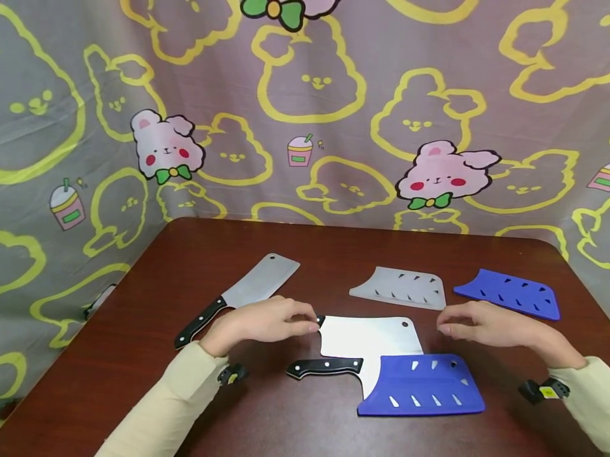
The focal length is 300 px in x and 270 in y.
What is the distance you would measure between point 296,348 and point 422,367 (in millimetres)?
215

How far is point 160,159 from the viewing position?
28.65 inches

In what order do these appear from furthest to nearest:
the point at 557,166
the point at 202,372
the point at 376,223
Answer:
the point at 376,223, the point at 557,166, the point at 202,372

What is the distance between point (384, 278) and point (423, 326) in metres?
0.132

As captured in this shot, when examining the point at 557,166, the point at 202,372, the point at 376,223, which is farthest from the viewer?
the point at 376,223

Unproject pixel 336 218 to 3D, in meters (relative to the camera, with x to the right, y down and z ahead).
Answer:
(0.082, -0.029, 0.779)

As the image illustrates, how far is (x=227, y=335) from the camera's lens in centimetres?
38.4

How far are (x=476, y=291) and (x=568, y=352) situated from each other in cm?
25.1

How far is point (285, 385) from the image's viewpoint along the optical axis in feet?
1.586

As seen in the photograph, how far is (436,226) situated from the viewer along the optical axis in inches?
29.32

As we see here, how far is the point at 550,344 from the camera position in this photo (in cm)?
36.5

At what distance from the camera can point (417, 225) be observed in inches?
29.39

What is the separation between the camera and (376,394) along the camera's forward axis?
460 millimetres

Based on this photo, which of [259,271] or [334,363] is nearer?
[334,363]

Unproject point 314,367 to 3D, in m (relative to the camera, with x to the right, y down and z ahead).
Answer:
(0.016, 0.254, 0.492)

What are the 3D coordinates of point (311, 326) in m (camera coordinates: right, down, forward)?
(0.010, 0.164, 0.450)

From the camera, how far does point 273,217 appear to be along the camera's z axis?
2.658 ft

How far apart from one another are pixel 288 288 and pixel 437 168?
425 millimetres

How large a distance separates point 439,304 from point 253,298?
14.69 inches

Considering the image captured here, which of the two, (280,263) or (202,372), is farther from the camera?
(280,263)

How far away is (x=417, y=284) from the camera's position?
0.627 meters

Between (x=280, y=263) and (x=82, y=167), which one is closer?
(x=82, y=167)

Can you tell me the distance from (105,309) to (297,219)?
0.469 m
